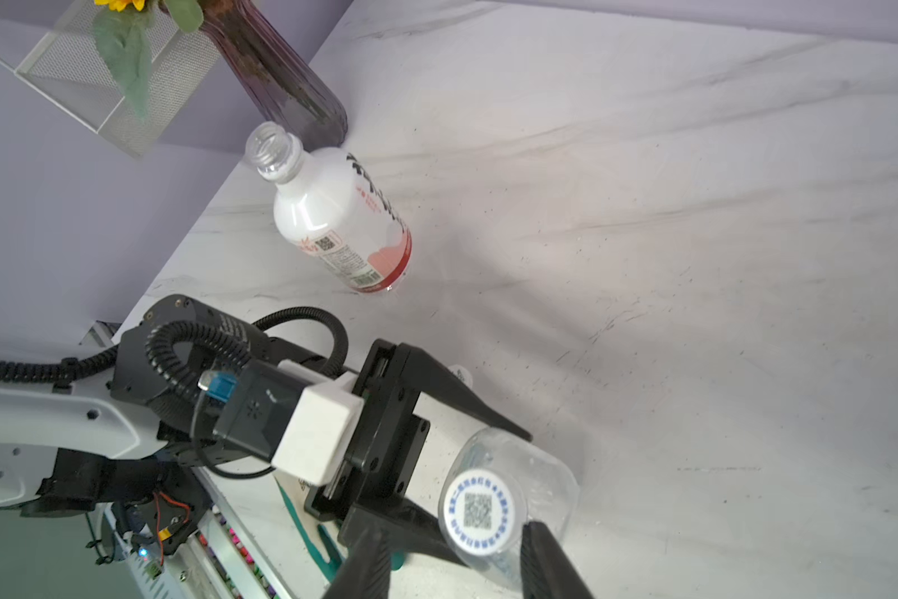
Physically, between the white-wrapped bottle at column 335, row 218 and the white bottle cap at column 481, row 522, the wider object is the white-wrapped bottle.
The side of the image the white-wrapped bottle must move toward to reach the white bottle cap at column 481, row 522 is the right.
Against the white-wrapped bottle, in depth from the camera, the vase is farther.
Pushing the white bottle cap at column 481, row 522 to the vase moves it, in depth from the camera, farther
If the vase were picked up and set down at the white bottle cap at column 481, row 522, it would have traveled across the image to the right.
